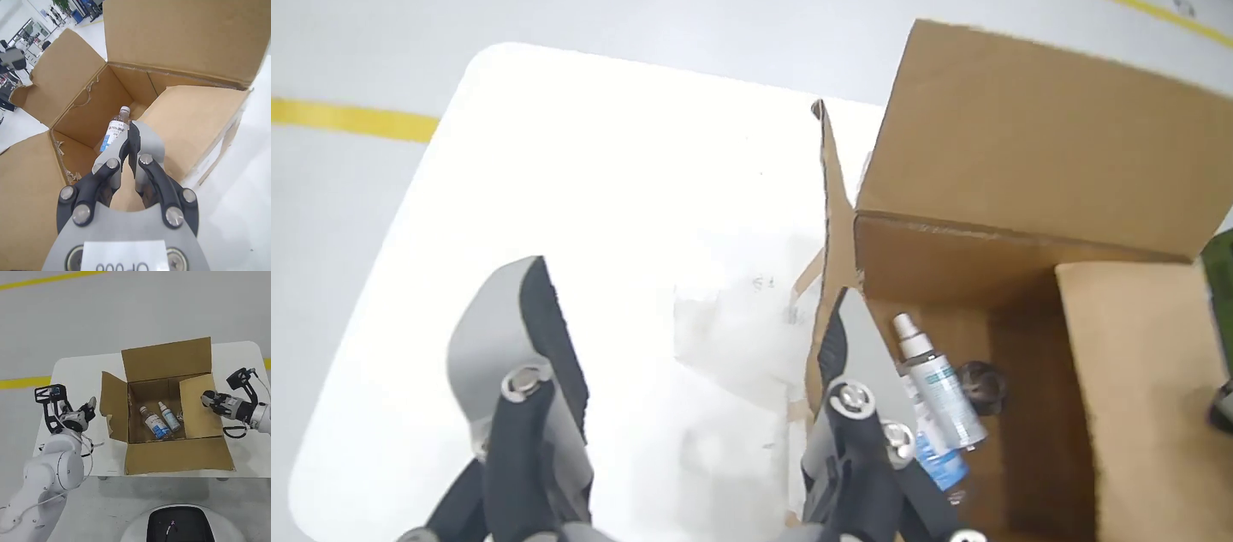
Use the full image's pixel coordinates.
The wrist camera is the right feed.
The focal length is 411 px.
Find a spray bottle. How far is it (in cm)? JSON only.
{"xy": [933, 384], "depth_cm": 38.1}
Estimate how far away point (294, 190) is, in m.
1.09
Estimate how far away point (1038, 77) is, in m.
0.24
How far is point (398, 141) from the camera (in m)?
1.17
